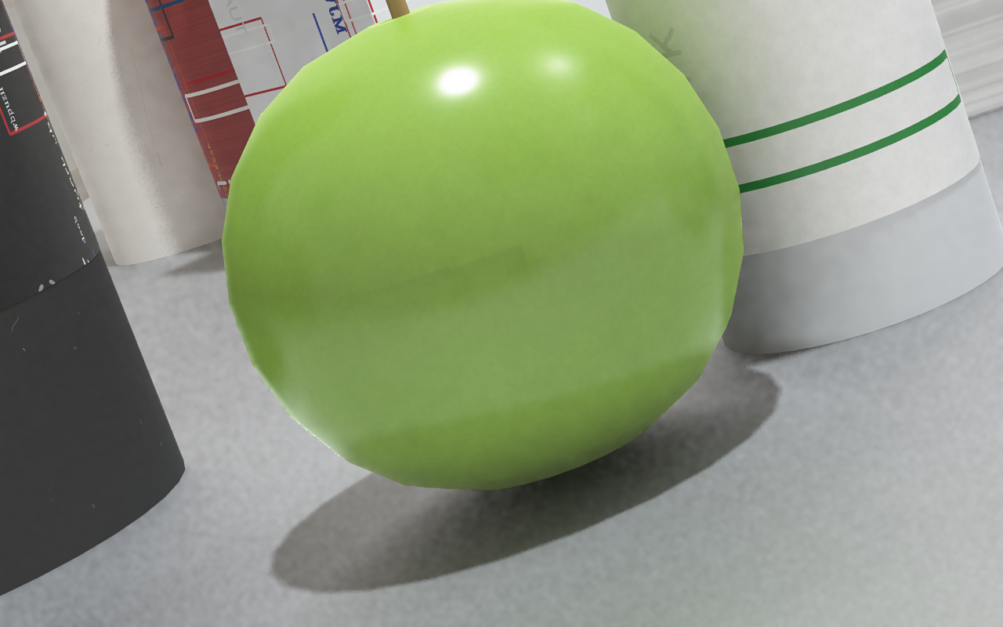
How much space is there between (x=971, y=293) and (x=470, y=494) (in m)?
0.076

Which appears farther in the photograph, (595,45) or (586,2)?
(586,2)

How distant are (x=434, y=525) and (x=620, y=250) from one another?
0.050 metres

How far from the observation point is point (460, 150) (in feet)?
0.922

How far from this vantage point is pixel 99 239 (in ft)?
2.631

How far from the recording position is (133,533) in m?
0.366

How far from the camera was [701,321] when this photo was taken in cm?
29.7

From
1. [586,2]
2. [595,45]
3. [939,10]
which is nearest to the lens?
[595,45]

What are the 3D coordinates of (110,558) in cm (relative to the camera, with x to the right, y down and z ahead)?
(-6.0, 3.7, 35.6)

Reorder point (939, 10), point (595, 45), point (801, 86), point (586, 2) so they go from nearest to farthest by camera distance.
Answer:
1. point (595, 45)
2. point (801, 86)
3. point (939, 10)
4. point (586, 2)

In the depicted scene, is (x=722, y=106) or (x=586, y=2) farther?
(x=586, y=2)

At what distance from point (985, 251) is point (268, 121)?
10.6 centimetres

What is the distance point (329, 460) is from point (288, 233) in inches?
3.35

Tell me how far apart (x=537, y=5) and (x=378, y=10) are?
0.712ft

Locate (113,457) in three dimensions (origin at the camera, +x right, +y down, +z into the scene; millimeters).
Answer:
(-62, 23, 373)

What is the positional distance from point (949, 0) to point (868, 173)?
0.452ft

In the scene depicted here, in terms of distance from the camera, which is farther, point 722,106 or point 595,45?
point 722,106

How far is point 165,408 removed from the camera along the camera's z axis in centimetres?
45.8

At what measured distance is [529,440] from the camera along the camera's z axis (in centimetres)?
29.2

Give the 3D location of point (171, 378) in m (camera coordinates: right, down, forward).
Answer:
(-0.069, 0.014, 0.489)

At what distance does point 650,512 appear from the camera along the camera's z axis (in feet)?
0.926

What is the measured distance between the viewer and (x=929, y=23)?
1.085 feet

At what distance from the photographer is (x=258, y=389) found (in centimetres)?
44.4
